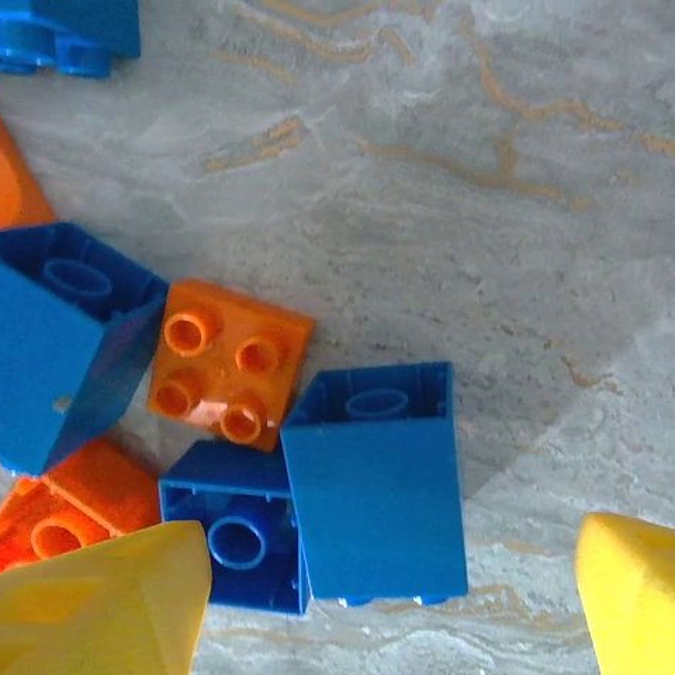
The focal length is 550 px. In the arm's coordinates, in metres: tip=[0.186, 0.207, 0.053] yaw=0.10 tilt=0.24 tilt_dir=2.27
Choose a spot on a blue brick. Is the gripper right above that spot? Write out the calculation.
Blue brick: pixel (374, 485)
Spot straight below the gripper: (400, 513)
Offset right in the image ~ -0.004 m
Offset up in the image ~ 0.005 m
Image right, in the arm's axes = (cos(yaw), sin(yaw)) = (cos(0.10), sin(0.10)) = (0.995, 0.100)
Image up, in the arm's axes = (-sin(yaw), cos(yaw)) = (-0.100, 0.995)
Move = offset right * image right + offset up * image up = -0.004 * (0.995, 0.100) + 0.005 * (-0.100, 0.995) = (-0.004, 0.005) m
Goal = tip + move = (0.186, 0.207) + (-0.004, 0.005) = (0.182, 0.212) m
Distance to move = sqrt((-0.004)**2 + 0.005**2) = 0.006 m
Lined up (within 0.02 m)? 0.006 < 0.02, so yes
